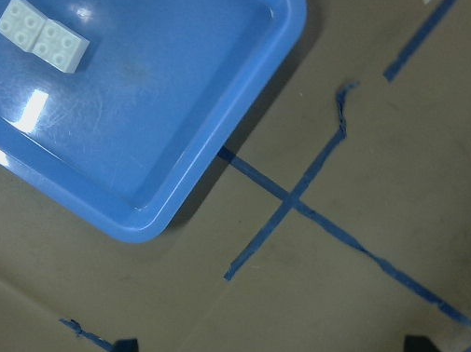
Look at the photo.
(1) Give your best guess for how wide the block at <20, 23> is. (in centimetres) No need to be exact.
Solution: 3 cm
